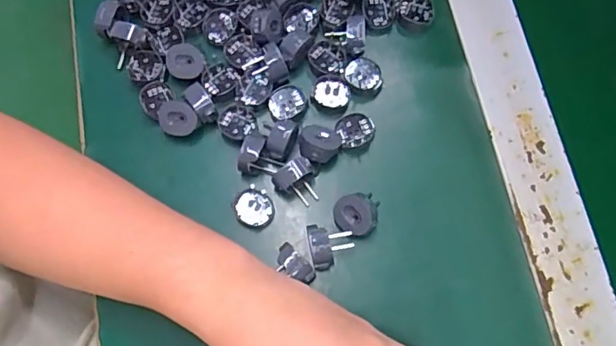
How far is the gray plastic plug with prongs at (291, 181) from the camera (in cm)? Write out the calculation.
Endpoints: (306, 158), (306, 207)
True span: about 3.4 cm
Span in pixels = 207 - 158 = 49 px
Focal length: about 520 px
Distance = focal length * true span / span in pixels = 520 * 3.4 / 49 = 36.1 cm
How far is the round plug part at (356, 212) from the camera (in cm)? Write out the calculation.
Endpoints: (332, 214), (377, 214)
True span: about 3.1 cm
Span in pixels = 377 - 332 = 45 px
Distance = focal length * true span / span in pixels = 520 * 3.1 / 45 = 35.8 cm
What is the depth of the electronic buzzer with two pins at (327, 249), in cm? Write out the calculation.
Endpoints: (308, 245), (355, 245)
True span: about 3.2 cm
Span in pixels = 355 - 308 = 47 px
Distance = focal length * true span / span in pixels = 520 * 3.2 / 47 = 35.4 cm
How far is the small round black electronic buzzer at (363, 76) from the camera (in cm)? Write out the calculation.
Endpoints: (343, 74), (381, 74)
True span: about 2.9 cm
Span in pixels = 381 - 343 = 38 px
Distance = focal length * true span / span in pixels = 520 * 2.9 / 38 = 39.7 cm
